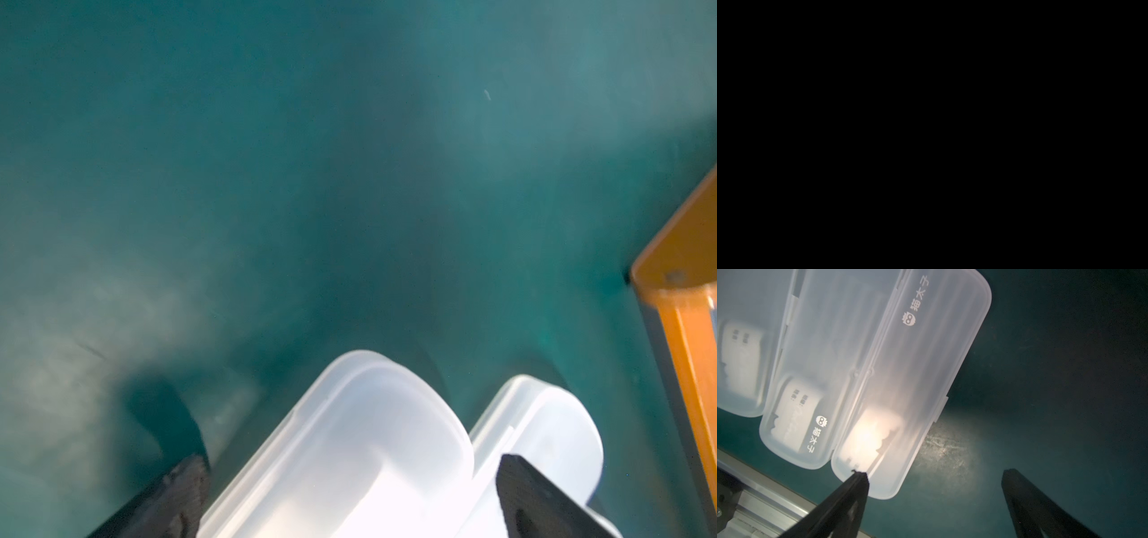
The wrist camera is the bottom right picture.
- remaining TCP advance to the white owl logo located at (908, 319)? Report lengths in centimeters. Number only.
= 9.1
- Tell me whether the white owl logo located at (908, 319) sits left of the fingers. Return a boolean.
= True
